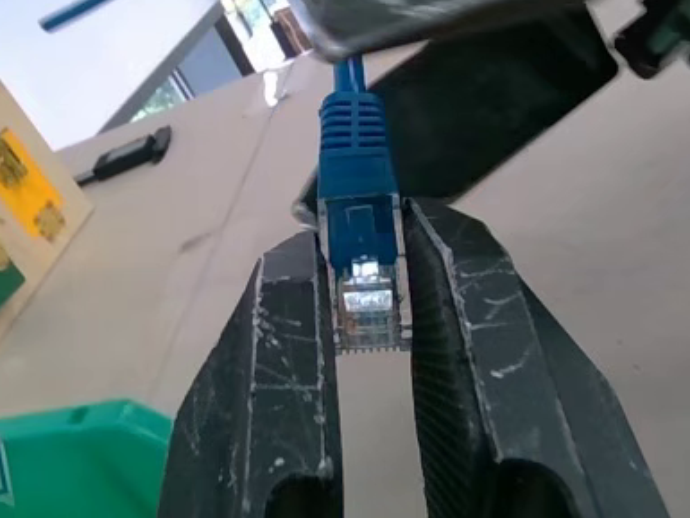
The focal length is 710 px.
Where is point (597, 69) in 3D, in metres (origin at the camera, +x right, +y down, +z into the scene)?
(0.045, -0.034, 0.127)

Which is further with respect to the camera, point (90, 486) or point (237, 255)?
point (237, 255)

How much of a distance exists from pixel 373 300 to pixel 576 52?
57 millimetres

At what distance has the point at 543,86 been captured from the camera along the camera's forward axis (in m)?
0.12

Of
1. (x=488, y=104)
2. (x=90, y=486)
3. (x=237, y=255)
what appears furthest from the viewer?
(x=237, y=255)

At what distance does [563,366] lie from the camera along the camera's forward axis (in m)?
0.07

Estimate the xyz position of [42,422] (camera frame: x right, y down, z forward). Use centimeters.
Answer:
(-9.9, 5.3, 23.1)

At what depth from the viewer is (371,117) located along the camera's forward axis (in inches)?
4.04

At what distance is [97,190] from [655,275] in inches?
18.55

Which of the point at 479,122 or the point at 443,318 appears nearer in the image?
the point at 443,318

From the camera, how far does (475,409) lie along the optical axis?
2.51 inches

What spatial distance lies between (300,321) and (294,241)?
0.070 feet

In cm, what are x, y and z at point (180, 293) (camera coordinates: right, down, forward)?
(-9.4, 1.9, 40.6)

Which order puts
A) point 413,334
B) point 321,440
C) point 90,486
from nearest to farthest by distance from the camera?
1. point 321,440
2. point 413,334
3. point 90,486

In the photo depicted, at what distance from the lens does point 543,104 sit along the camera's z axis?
4.94 inches

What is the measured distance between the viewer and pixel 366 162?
0.328 feet

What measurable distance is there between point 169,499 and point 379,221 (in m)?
0.05

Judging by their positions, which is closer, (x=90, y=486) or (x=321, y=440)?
(x=321, y=440)

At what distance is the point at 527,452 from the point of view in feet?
0.20

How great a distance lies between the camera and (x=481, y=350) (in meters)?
0.07

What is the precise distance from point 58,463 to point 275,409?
7.89 inches

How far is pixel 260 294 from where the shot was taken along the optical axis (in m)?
0.08

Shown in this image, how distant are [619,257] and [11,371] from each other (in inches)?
13.52
